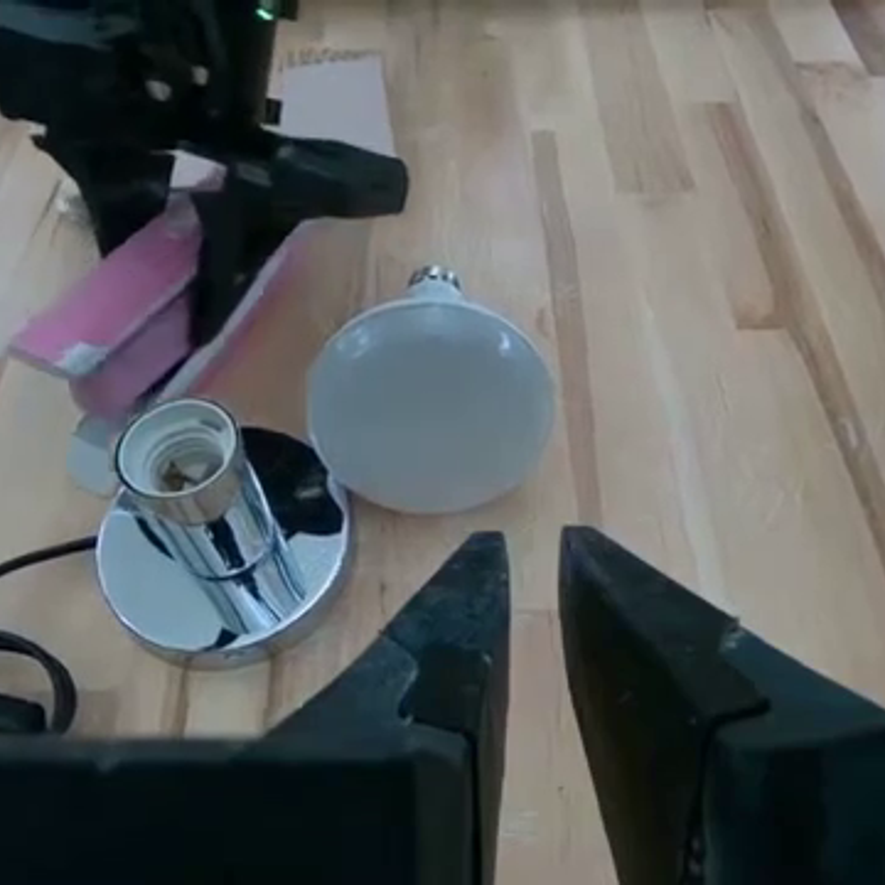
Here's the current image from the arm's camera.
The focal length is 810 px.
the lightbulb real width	8.9 cm
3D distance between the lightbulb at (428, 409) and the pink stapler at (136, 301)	12.2 cm
